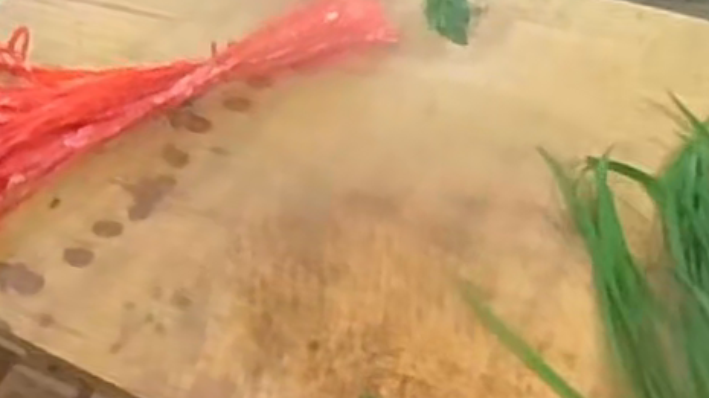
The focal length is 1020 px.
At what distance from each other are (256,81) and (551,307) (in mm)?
290

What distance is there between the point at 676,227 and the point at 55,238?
0.368 m

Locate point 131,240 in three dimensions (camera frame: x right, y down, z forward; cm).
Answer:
(-13.4, 2.5, 61.8)

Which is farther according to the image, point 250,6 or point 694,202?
point 250,6

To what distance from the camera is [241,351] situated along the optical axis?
54.8 centimetres

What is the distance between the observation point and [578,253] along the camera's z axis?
1.858 ft

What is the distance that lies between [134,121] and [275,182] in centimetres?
11.2

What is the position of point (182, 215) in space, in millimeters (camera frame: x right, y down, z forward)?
(-106, 10, 631)

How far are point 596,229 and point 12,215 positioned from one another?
35.6 centimetres

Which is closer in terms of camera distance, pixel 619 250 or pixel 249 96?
pixel 619 250

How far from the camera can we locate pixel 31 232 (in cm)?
63.5

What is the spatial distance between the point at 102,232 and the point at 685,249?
0.343m

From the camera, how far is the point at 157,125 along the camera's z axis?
0.688 m

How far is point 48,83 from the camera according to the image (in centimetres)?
72.0

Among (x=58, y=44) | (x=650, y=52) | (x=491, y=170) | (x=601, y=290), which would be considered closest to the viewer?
(x=601, y=290)

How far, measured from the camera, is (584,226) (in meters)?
0.574

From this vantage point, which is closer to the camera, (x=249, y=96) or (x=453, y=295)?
(x=453, y=295)

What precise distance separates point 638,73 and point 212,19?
334 millimetres

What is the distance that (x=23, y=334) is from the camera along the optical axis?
0.573 metres

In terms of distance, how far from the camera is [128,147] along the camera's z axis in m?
0.676

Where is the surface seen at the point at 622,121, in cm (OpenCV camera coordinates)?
(17.2, -5.0, 64.6)

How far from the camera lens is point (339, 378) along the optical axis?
0.526 meters

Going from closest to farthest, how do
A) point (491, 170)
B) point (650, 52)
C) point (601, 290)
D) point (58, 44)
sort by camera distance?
1. point (601, 290)
2. point (491, 170)
3. point (650, 52)
4. point (58, 44)
